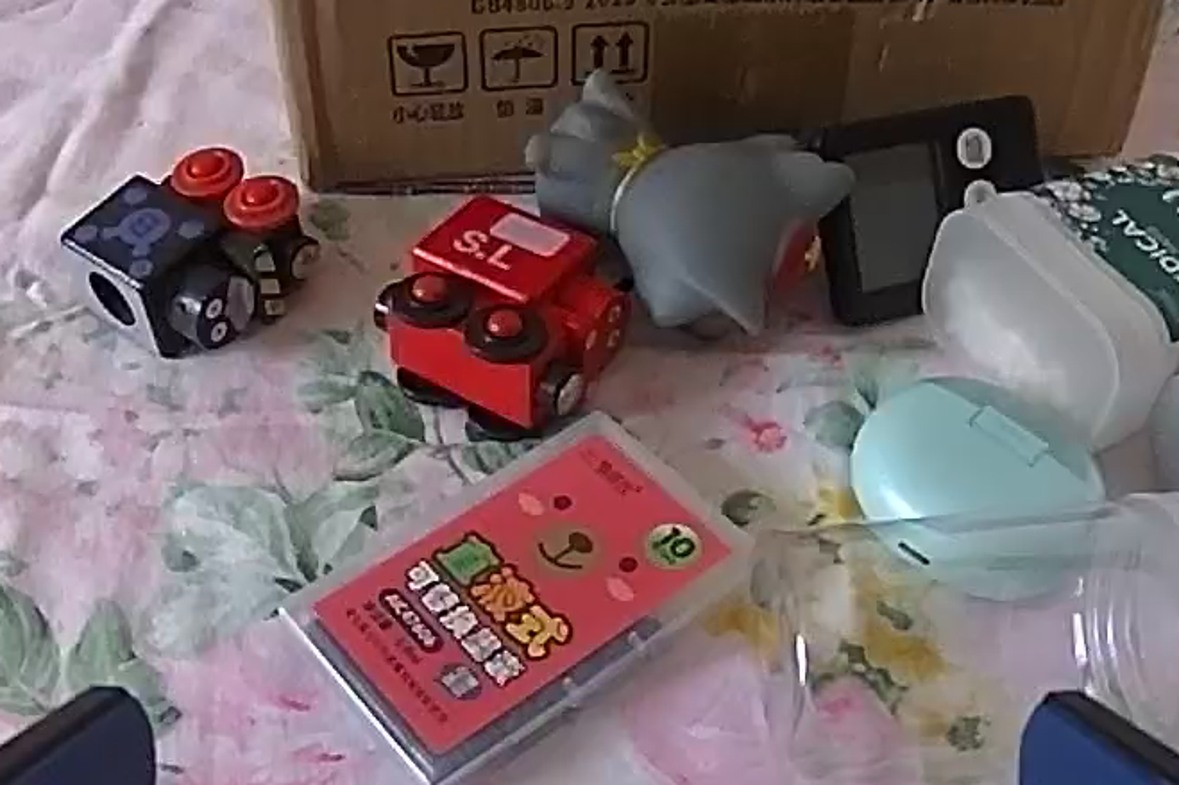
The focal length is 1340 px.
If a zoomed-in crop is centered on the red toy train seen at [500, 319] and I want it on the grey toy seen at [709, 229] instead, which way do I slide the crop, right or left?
right
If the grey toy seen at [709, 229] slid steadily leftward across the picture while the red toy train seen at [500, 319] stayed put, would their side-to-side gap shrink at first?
yes
